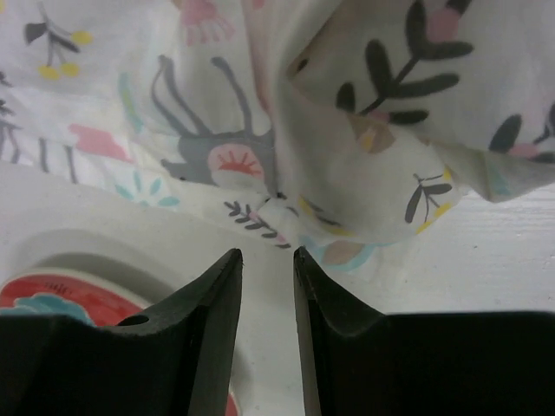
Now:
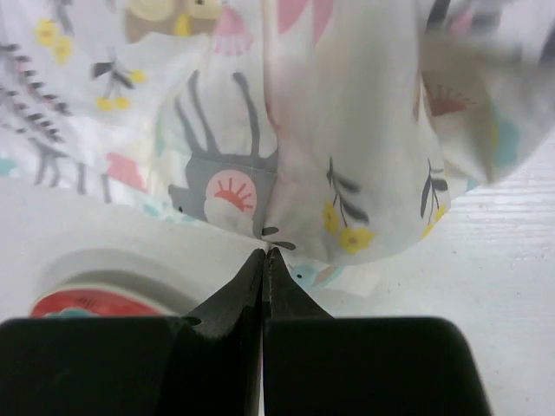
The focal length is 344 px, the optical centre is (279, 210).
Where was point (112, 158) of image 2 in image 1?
[77, 129]
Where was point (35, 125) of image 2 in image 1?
out of view
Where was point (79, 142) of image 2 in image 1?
[36, 110]
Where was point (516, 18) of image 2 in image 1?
out of view
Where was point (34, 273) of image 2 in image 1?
[6, 256]
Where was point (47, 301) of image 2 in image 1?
[16, 284]
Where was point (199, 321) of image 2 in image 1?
on the gripper
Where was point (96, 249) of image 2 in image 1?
[68, 232]
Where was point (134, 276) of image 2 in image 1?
[112, 262]
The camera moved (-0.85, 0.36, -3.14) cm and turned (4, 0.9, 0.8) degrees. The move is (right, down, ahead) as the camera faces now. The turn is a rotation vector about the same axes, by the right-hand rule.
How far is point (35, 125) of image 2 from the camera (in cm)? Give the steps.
In image 1: out of view, so can't triangulate
Depth by eye ≈ 22.0 cm
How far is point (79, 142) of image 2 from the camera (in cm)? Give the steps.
In image 1: (36, 110)
Lens distortion: small
Corrected for the turn = (36, 110) rotated by (-4, -0.9, -0.8) degrees = (31, 138)
Parallax in x = 31 - 79 = -48 px
Pixels from centre = 31 - 279 = -248 px
Depth = (focal length · move right - pixels from centre · move ahead) / parallax = (344 · (-0.85) - (-248) · (-3.14)) / (-48) = (-292.4 - 778.72) / (-48) = -1071.12 / (-48) = 22.3 cm
